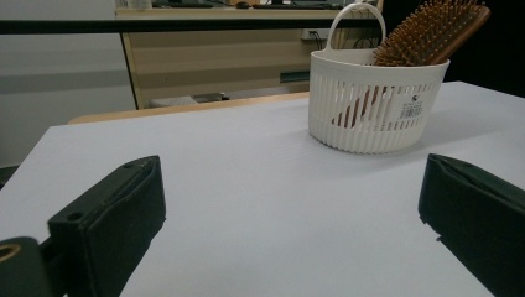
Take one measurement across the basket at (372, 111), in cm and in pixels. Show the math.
True size ≈ 15.5 cm
Edge pixels: (314, 52), (423, 126)
Apparent size = sqrt((423 - 314)^2 + (126 - 52)^2) = 132 px
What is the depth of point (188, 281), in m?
0.168
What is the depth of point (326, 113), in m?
0.311
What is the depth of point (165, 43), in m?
1.287
